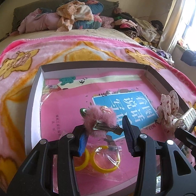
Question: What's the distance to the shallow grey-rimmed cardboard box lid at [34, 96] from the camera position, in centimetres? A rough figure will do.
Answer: 12 centimetres or so.

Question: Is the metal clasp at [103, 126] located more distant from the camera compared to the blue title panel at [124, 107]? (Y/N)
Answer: N

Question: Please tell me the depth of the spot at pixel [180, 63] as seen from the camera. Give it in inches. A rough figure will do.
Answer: Maybe 41 inches.

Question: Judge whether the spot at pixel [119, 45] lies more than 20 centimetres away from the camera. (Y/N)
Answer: Y

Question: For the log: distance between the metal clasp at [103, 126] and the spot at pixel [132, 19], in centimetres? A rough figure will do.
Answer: They're about 188 centimetres apart.

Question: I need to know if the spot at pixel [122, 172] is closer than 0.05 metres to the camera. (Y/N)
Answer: N

